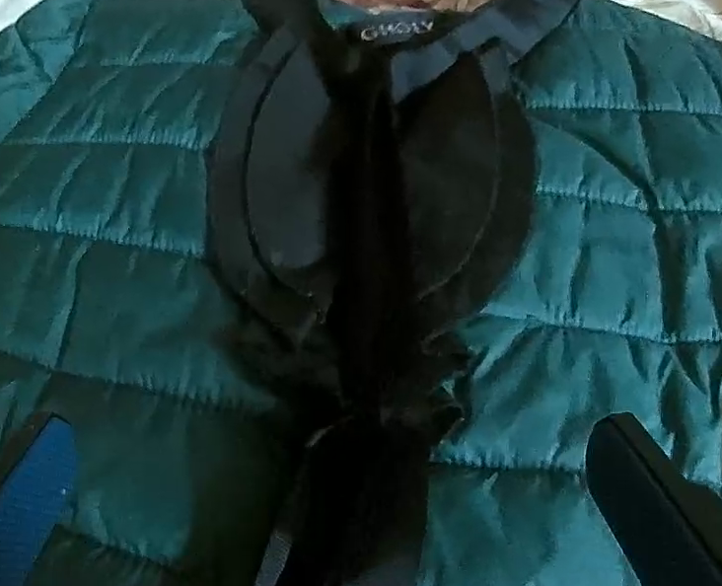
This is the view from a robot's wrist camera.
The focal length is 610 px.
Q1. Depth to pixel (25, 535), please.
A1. 8.3 cm.

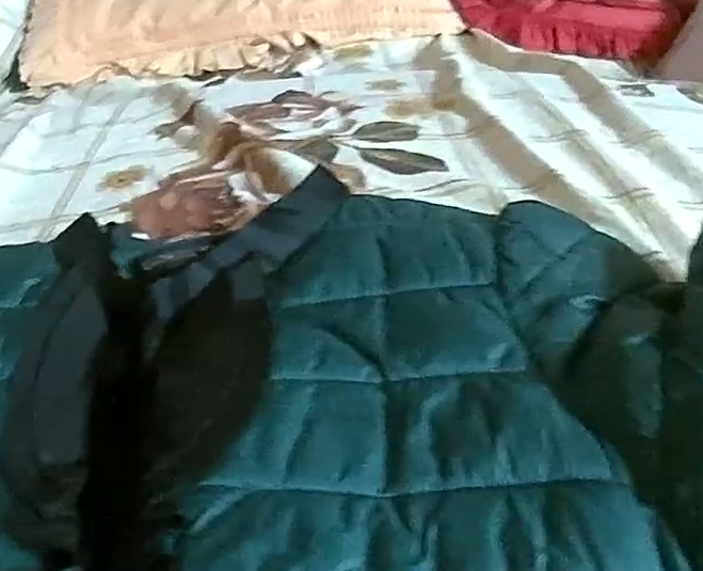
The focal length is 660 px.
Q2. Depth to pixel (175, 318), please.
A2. 28.2 cm.

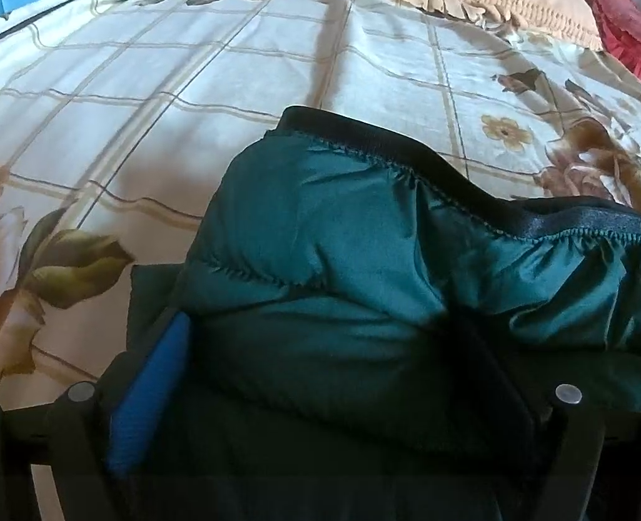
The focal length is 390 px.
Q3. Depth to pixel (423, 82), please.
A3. 28.0 cm.

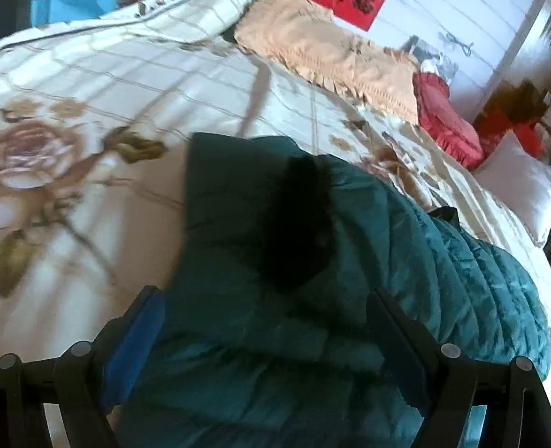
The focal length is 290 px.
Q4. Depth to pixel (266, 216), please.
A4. 18.9 cm.

